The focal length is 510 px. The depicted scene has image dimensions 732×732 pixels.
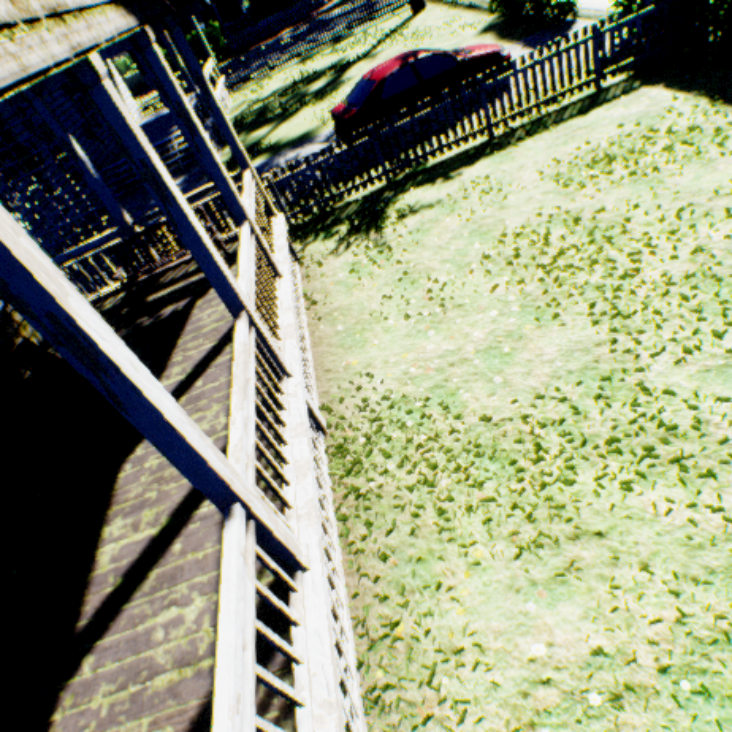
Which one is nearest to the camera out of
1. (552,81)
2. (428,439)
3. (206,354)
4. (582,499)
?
(582,499)

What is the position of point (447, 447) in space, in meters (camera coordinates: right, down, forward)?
(0.93, 0.93, 5.72)

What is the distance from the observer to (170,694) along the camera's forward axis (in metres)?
3.72

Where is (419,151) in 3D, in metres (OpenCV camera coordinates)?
(1.32, -5.30, 12.74)

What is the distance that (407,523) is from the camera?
17.1 feet

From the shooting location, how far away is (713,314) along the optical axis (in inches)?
224

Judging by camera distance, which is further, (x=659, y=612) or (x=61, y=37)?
(x=659, y=612)

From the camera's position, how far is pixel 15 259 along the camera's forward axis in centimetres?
219

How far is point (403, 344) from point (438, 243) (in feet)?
8.77

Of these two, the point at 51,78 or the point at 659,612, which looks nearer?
the point at 659,612

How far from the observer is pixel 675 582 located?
3.96 meters

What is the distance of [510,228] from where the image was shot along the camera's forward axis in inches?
339

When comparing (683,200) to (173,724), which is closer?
(173,724)

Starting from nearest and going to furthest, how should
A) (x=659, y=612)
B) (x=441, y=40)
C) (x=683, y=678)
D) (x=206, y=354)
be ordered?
1. (x=683, y=678)
2. (x=659, y=612)
3. (x=206, y=354)
4. (x=441, y=40)

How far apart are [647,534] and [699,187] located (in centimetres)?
579

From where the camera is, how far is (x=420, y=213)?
10261 mm

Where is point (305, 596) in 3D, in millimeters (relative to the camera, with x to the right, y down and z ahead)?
(-463, 1762, 3810)

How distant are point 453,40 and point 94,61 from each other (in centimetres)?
1962

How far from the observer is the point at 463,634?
4205 millimetres

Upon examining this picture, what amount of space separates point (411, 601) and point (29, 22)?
16.9 ft

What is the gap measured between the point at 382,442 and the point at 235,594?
345 cm

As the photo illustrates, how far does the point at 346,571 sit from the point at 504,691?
182cm

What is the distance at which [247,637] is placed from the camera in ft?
9.41
